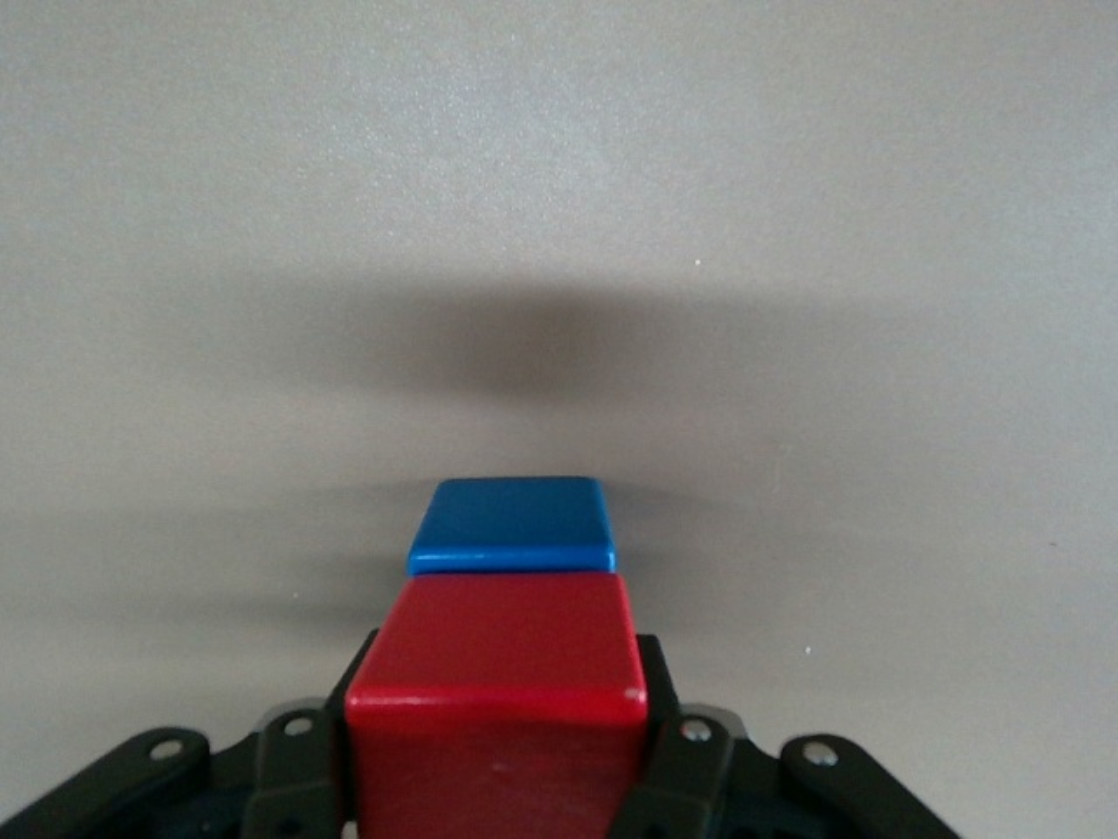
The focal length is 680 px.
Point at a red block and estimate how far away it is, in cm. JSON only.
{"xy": [498, 703], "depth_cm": 11.4}
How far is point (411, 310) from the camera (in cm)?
19.0
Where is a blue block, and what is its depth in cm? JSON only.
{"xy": [483, 523], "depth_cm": 17.2}
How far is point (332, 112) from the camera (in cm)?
17.5
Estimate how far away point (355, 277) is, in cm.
18.7
